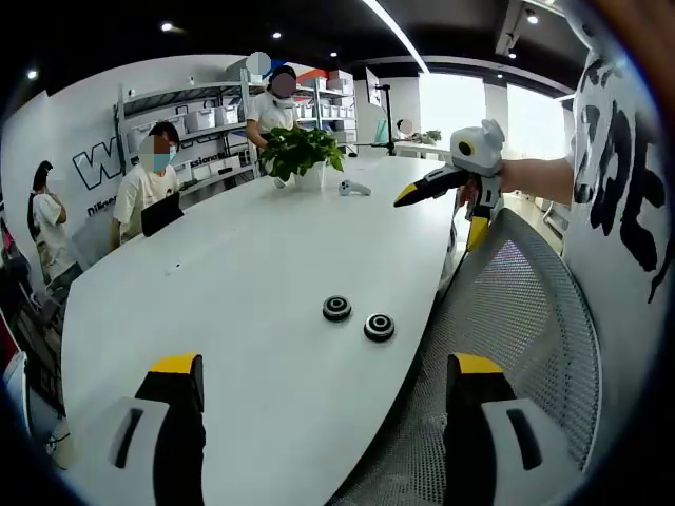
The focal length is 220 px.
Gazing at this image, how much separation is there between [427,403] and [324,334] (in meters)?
0.176

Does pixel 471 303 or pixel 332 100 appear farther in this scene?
pixel 332 100

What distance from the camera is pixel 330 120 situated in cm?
349.4

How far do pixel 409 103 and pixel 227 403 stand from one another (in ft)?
18.480

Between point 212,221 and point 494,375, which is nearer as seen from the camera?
point 494,375

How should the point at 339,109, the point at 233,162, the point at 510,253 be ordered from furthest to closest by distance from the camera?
the point at 339,109 > the point at 233,162 > the point at 510,253

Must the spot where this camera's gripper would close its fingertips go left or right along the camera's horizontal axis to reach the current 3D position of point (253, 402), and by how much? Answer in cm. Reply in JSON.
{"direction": "left", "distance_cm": 10.5}

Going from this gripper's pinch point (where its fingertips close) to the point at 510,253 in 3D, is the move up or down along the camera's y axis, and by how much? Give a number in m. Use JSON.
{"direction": "up", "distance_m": 0.063}

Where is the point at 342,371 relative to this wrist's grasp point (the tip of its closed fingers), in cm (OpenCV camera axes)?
(0.6, 8.9, 14.5)

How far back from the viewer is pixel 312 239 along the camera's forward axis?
56.5cm

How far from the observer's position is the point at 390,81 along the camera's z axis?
158.03 inches

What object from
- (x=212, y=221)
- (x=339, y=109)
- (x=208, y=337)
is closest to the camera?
(x=208, y=337)

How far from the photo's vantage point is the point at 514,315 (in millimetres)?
180

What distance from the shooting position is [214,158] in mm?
2430

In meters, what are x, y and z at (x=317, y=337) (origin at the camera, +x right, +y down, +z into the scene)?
(-0.025, 0.118, 0.310)

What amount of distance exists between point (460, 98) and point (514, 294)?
543.4cm

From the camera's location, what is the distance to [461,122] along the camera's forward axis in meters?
3.661

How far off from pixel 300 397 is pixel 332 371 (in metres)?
0.056

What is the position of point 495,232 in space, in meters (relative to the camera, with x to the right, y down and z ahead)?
(0.238, -0.037, 0.268)

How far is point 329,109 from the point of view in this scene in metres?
3.324

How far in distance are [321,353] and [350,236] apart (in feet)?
1.103

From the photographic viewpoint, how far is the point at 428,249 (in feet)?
1.588

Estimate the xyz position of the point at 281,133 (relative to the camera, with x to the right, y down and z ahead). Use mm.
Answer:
(-232, -534, 838)

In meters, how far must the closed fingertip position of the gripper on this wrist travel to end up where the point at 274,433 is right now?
0.176

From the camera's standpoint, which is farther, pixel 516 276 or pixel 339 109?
pixel 339 109

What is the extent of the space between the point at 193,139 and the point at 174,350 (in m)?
2.763

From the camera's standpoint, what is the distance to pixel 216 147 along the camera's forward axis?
2396 millimetres
